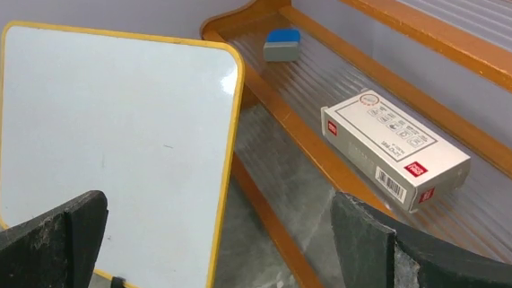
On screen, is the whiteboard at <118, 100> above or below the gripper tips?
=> Above
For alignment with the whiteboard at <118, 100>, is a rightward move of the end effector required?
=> Nope
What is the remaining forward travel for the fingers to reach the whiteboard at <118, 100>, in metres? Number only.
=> 0.228
